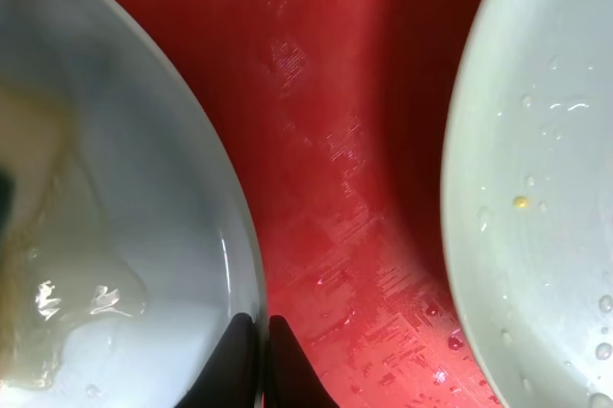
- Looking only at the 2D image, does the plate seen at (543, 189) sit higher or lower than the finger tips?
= higher
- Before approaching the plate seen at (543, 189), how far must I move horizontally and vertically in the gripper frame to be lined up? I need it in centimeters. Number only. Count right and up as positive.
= 6.7, 3.4
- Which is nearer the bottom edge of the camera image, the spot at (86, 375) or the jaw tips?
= the spot at (86, 375)
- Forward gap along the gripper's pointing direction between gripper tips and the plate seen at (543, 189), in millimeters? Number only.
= 11
